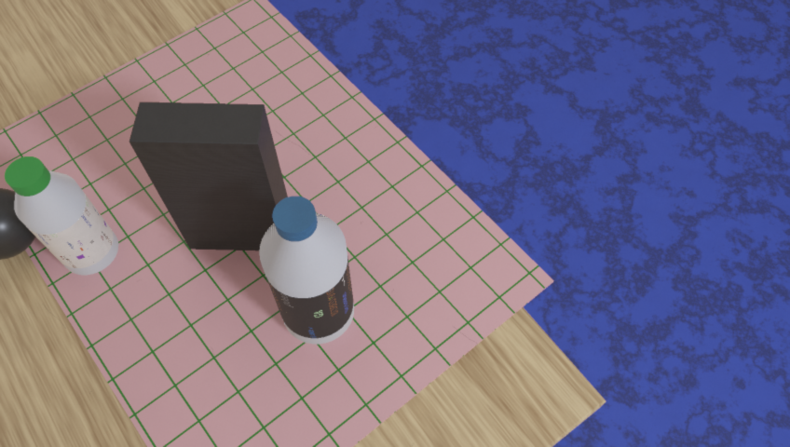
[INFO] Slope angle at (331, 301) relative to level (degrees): 90 degrees
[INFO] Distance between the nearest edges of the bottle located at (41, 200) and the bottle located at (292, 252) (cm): 17.1 centimeters
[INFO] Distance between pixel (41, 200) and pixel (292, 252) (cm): 22.4 centimeters
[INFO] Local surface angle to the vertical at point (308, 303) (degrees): 0 degrees
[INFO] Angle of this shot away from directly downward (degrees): 29 degrees
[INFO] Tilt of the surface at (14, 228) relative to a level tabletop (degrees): 64 degrees
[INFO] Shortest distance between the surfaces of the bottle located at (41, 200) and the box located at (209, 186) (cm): 6.9 centimeters
